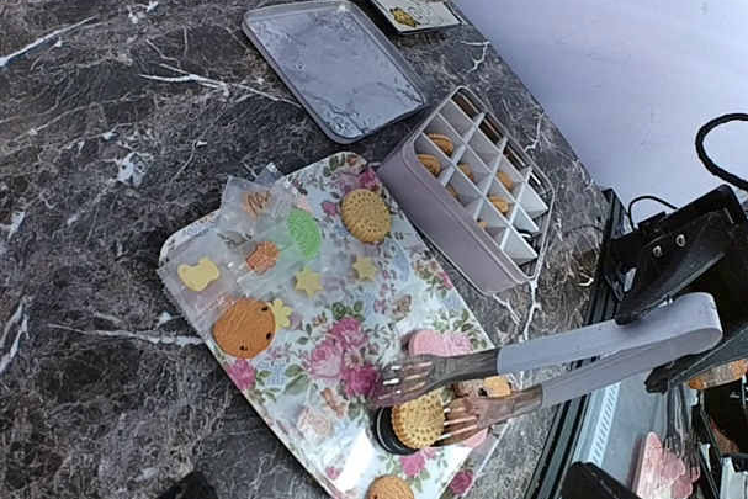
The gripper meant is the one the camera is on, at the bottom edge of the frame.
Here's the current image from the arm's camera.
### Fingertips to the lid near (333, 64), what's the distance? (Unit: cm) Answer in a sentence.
The distance from the fingertips to the lid near (333, 64) is 43.8 cm.

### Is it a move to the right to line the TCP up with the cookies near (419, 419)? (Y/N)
Y

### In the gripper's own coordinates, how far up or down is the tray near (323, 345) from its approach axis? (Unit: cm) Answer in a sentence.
In the gripper frame, the vertical correction needed to align with the tray near (323, 345) is 8.5 cm down.

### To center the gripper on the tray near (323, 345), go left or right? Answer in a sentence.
To reach the tray near (323, 345), the hand has to go left.

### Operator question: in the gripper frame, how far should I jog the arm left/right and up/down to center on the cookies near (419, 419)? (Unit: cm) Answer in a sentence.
Aligning the claw with the cookies near (419, 419) in gripper coordinates takes 2.3 cm to the right and 13.6 cm down.

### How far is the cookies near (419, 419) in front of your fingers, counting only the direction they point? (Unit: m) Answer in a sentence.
The approach depth from the fingertips to the cookies near (419, 419) is about 0.170 m.

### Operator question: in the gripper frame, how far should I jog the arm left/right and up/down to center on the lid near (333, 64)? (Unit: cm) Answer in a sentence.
In the end effector's frame, pointing the fingers straight at the lid near (333, 64) calls for a shift of 6.0 cm to the left and 12.4 cm up.

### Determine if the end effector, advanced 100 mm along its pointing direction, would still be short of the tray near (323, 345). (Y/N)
Y

